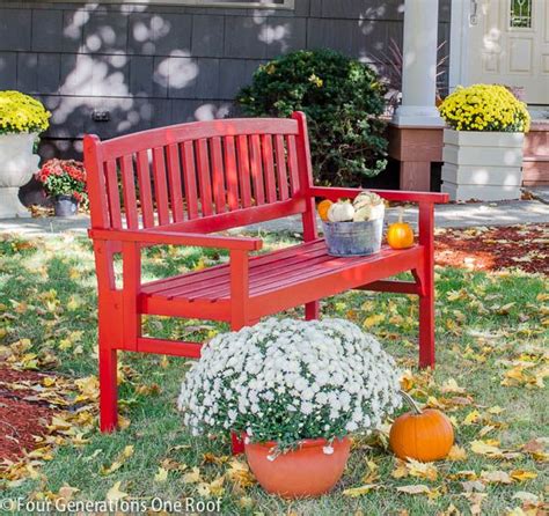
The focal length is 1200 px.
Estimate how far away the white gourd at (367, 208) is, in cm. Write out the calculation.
Endpoints: (352, 206), (385, 206)
Actual size ≈ 13.9 cm
Apparent size = 385 - 352 = 33 px
Depth = focal length × actual size / apparent size = 1200 × 13.9 / 33 = 505.5 cm
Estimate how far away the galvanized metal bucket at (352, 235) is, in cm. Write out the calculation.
Endpoints: (324, 239), (382, 235)
Actual size ≈ 24.5 cm
Apparent size = √((382 - 324)² + (239 - 235)²) = 58 px
Depth = focal length × actual size / apparent size = 1200 × 24.5 / 58 = 506.9 cm
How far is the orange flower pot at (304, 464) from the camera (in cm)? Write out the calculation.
Endpoints: (246, 458), (350, 453)
Actual size ≈ 32.4 cm
Apparent size = √((350 - 246)² + (458 - 453)²) = 104 px
Depth = focal length × actual size / apparent size = 1200 × 32.4 / 104 = 373.8 cm
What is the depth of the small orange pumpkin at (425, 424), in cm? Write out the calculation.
Endpoints: (404, 391), (404, 460)
Actual size ≈ 22.9 cm
Apparent size = 460 - 391 = 69 px
Depth = focal length × actual size / apparent size = 1200 × 22.9 / 69 = 398.3 cm
